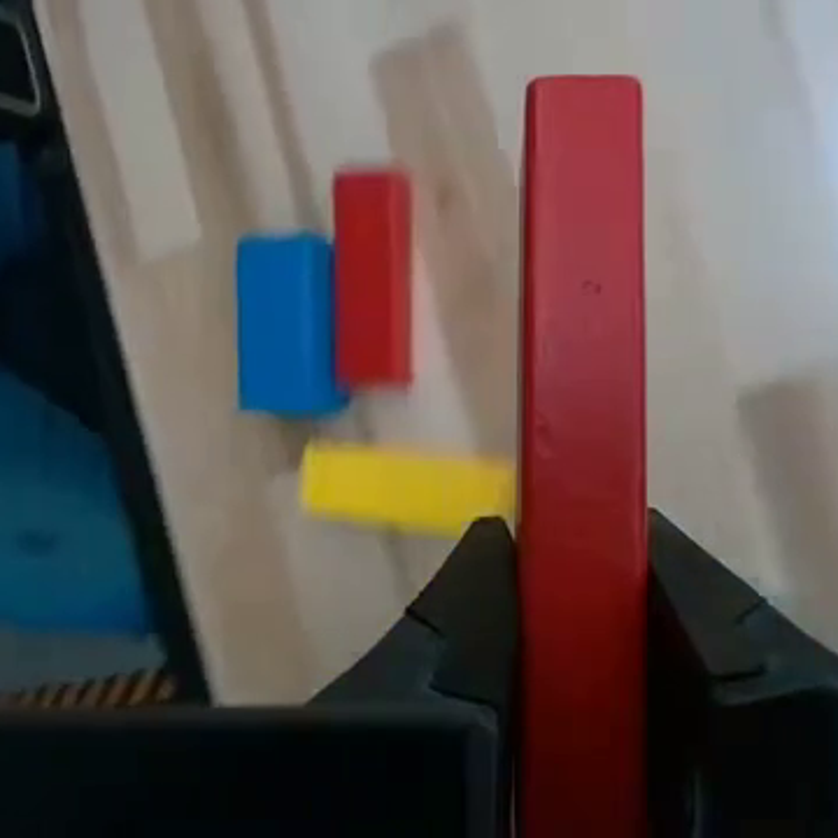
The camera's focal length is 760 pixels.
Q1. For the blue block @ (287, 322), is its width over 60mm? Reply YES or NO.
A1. NO

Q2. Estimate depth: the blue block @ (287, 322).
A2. 259mm

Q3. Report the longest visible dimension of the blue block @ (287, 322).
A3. 61mm

